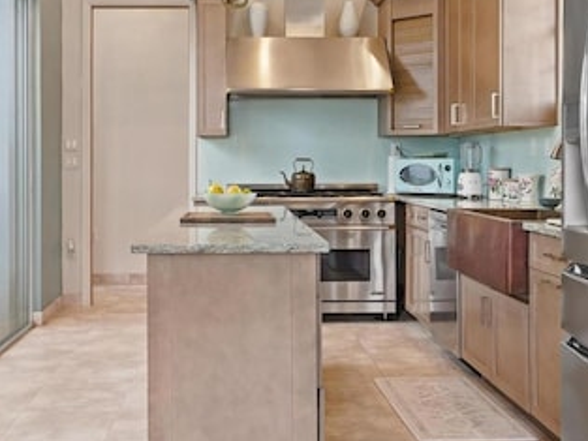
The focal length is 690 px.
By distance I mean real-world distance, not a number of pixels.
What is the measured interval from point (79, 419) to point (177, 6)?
132 inches

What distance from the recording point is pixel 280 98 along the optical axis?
5.43m

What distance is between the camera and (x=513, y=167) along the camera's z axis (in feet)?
14.6

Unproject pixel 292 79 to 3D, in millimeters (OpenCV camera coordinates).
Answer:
(-17, -1016, 4915)

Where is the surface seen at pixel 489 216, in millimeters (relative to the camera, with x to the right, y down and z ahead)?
(924, -26, 3397)

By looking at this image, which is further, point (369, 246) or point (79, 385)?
point (369, 246)

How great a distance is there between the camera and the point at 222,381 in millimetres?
2166

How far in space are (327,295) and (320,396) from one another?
2531 millimetres

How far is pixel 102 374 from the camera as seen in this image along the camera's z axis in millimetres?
3727

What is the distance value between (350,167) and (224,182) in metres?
1.01

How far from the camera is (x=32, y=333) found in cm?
457

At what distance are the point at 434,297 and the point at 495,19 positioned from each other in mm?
1660

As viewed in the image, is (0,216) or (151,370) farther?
(0,216)

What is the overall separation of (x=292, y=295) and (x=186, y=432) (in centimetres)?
53

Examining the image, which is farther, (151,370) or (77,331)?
(77,331)

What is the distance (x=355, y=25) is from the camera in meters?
5.12

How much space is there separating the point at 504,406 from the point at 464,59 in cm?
207

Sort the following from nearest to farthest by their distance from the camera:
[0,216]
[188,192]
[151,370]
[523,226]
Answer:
[151,370] < [523,226] < [0,216] < [188,192]

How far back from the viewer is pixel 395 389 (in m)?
3.59

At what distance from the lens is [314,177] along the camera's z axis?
5412 mm

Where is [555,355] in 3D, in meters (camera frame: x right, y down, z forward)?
(0.99, 0.51, 2.81)

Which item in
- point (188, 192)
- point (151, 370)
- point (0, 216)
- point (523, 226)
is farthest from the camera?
point (188, 192)

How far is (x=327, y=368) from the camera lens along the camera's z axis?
3.92m
